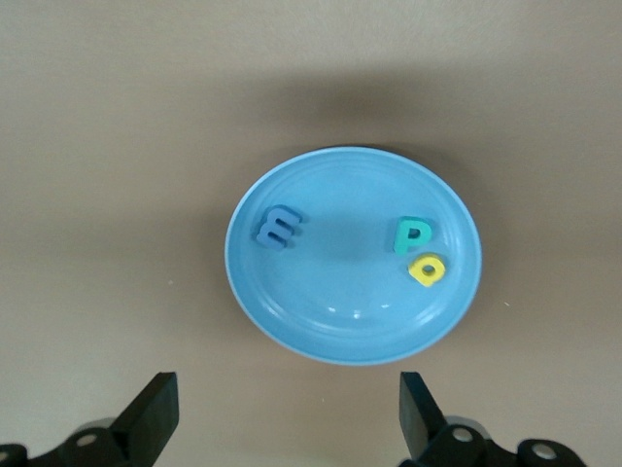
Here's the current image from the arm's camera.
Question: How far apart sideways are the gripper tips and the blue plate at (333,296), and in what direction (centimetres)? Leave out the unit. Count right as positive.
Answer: 2.7

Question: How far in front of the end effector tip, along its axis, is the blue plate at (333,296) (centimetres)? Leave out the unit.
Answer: 16.5

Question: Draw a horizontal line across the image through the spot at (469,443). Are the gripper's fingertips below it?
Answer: no

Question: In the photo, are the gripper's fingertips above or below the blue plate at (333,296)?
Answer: below

